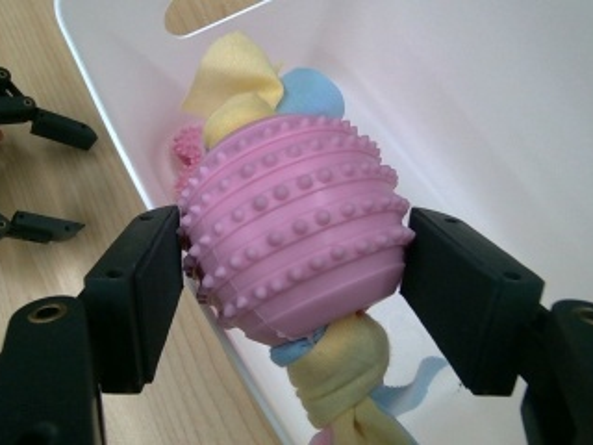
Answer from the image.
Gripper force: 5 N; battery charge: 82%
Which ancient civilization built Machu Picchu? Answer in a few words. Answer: The Inca
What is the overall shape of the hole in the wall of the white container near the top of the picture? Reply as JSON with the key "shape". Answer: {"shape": "elongated with rounded ends"}
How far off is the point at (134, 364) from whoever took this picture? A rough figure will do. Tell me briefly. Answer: Looks like 0.07 m.
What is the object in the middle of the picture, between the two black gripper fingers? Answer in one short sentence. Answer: It is a pink toy with bumps on its surface and knotted fabric at its ends.
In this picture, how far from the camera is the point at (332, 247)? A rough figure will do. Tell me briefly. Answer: Roughly 0.08 m from the viewpoint.
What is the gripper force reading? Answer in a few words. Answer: 5 N
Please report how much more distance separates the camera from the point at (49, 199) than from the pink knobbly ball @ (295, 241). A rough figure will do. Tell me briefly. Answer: 0.19 m behind.
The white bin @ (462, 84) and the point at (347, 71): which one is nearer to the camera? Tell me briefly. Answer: The white bin @ (462, 84) is closer.
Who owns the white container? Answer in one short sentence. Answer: I can't tell from the photo who owns it.
